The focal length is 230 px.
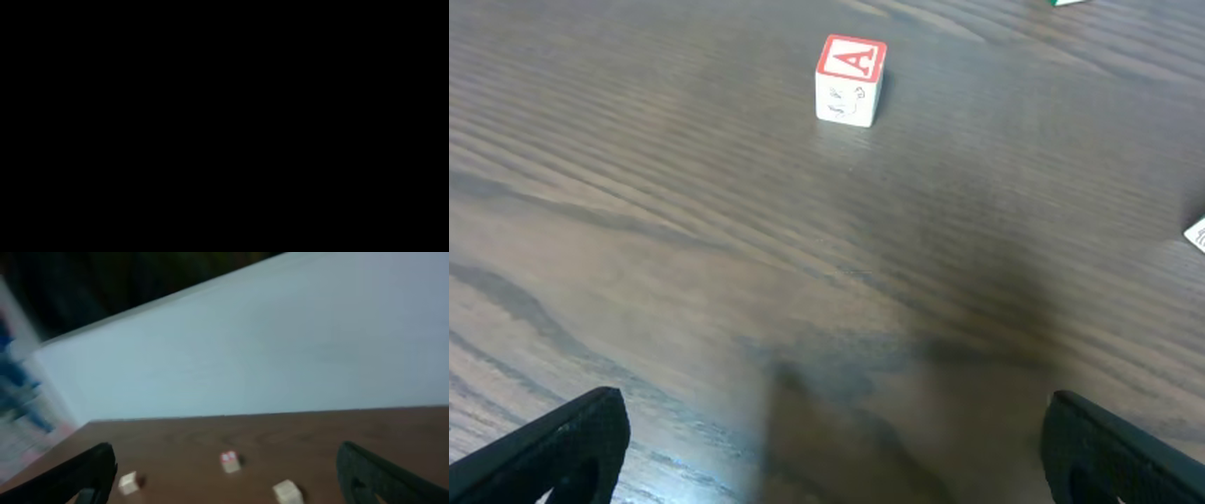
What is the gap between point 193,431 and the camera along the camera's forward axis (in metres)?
0.661

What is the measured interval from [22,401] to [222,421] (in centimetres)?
98.0

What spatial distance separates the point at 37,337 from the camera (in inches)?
41.79

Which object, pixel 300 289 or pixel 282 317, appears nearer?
pixel 300 289

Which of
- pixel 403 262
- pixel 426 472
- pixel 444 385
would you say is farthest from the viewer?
pixel 444 385

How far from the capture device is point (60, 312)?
920mm

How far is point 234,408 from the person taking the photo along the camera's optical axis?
27.51 inches

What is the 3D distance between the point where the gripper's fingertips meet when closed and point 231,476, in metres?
0.405

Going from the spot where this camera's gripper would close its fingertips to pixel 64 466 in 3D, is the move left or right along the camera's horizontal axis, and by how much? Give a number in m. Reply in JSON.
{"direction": "left", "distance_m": 0.051}

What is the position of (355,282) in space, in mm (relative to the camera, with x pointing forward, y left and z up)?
(448, -264, 188)

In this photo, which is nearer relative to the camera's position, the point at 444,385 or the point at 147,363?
the point at 444,385

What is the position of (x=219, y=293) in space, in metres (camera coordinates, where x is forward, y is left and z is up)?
(0.570, 0.006, 0.211)

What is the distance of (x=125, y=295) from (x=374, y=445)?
79.7cm

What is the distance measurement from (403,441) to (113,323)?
2.756 ft

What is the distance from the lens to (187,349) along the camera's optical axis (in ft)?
2.236

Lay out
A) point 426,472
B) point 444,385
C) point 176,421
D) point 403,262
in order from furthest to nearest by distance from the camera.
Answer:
point 176,421
point 444,385
point 403,262
point 426,472

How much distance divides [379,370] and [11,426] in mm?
1377

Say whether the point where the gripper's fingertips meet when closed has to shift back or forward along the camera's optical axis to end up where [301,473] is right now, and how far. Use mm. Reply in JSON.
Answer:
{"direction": "forward", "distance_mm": 322}

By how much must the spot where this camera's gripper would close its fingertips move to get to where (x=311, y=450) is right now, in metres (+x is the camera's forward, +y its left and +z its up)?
(0.366, -0.180, -0.115)

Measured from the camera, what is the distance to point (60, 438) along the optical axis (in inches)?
44.71

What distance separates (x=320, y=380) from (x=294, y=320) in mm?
159

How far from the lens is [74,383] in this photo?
101.9 centimetres

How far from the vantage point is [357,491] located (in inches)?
3.11

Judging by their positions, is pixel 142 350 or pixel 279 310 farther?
pixel 142 350

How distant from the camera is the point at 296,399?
0.597 metres

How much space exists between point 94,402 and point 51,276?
53.1cm

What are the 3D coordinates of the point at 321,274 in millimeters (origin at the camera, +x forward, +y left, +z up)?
(466, -205, 212)
